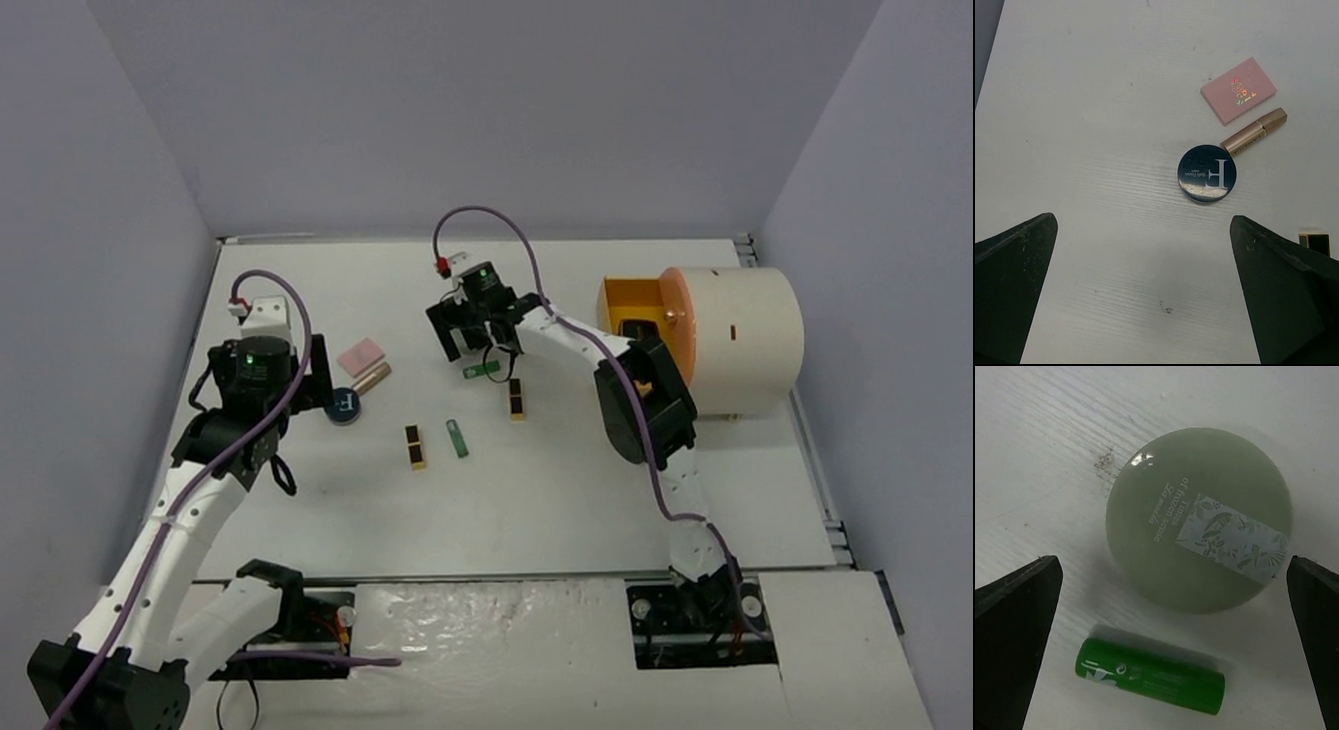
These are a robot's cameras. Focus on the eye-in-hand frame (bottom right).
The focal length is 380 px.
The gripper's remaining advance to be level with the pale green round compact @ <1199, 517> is 0.6in.
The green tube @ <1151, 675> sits 6.7in from the camera.
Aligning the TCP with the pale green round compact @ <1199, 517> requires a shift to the right.
